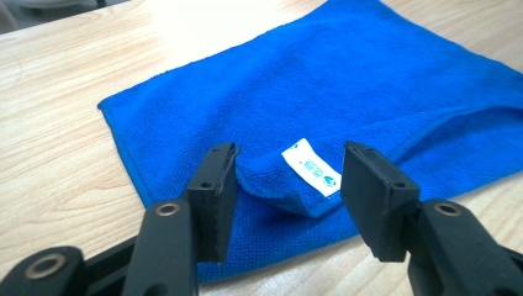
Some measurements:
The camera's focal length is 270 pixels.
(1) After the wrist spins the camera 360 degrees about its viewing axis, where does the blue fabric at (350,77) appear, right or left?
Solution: Right
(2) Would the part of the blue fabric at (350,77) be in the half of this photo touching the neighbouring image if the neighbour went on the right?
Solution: Yes
